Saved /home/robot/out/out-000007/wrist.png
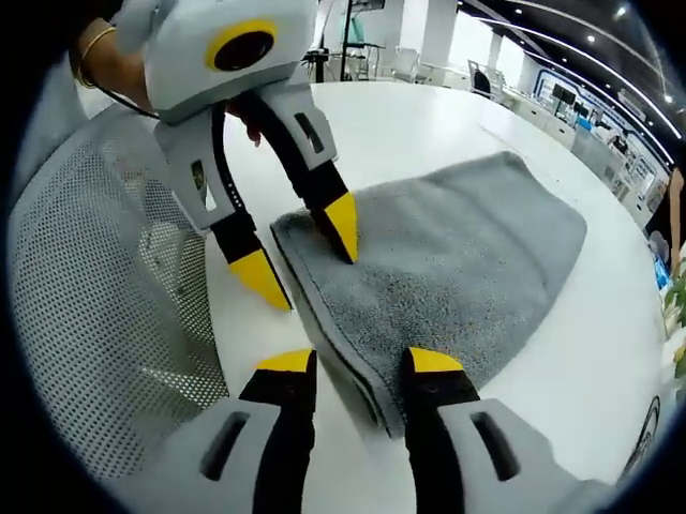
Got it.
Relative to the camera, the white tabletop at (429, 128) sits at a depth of 353 millimetres.
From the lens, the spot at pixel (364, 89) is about 544 millimetres away.
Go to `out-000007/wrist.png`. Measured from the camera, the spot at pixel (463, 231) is 177 millimetres away.
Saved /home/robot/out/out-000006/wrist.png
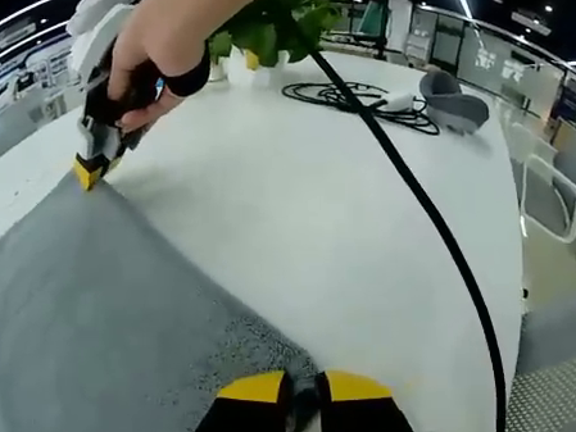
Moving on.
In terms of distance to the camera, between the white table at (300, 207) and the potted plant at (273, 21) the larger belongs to the potted plant.
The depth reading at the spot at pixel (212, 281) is 159 millimetres.
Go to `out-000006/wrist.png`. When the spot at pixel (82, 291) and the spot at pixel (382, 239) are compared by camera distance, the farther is the spot at pixel (382, 239).
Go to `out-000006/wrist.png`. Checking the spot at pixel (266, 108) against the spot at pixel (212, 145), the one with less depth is the spot at pixel (212, 145).
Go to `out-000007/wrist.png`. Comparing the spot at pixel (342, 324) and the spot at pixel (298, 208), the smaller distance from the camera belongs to the spot at pixel (342, 324).
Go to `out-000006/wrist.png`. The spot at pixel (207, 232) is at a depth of 198 millimetres.
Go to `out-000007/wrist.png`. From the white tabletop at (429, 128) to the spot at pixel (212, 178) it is 380 millimetres.
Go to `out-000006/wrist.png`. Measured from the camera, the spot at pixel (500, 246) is 192 millimetres away.
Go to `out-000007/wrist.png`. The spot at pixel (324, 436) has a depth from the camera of 93 millimetres.
